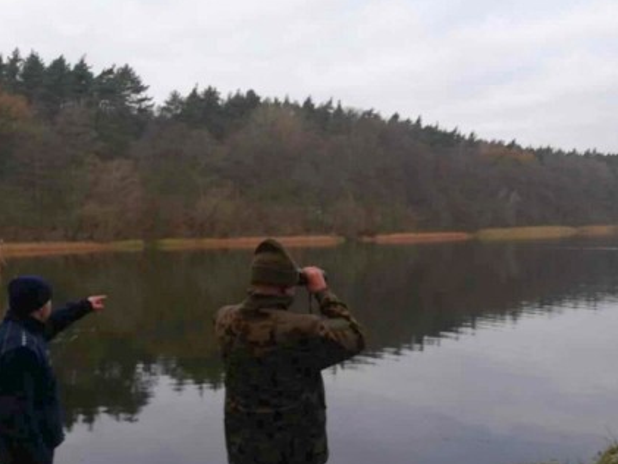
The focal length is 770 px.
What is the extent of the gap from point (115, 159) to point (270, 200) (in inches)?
549

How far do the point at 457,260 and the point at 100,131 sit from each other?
115 ft

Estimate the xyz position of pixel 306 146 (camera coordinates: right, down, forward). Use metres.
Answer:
(-0.28, -8.55, 76.55)

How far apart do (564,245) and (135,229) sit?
3618 cm

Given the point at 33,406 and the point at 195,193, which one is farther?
the point at 195,193

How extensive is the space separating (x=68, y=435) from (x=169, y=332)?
30.2ft

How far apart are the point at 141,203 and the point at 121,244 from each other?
13.9 ft

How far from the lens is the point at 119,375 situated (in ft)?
46.8

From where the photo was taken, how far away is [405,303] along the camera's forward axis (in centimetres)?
2545

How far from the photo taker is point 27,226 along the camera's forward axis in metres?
54.1

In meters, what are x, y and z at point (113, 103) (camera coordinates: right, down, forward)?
(-18.03, -11.85, 71.42)

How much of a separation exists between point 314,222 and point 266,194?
16.6ft

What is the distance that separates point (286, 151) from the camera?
243 feet

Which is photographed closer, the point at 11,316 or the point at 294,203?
the point at 11,316

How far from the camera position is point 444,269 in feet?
131

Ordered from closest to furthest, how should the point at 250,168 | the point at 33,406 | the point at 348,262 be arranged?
the point at 33,406
the point at 348,262
the point at 250,168

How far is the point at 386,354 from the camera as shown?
54.1 ft

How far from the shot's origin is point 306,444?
140 inches

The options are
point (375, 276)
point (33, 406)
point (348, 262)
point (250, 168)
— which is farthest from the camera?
point (250, 168)

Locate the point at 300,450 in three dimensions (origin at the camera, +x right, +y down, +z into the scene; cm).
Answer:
(-4, 102, 355)

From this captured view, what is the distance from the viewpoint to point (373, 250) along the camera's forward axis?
57.1 m

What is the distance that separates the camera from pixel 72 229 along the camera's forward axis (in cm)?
5563

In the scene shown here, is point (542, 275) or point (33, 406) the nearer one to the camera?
point (33, 406)
